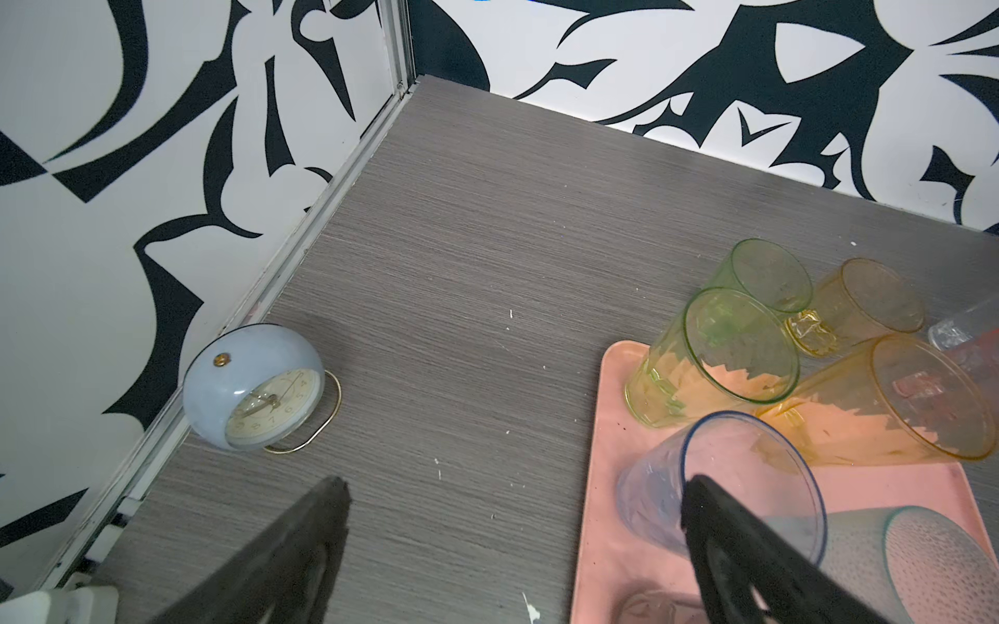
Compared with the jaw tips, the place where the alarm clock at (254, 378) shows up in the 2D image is higher.
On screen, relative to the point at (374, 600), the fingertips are higher.
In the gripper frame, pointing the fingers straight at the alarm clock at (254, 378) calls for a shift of 18 cm to the left and 7 cm down.
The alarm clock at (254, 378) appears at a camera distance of 25 cm.
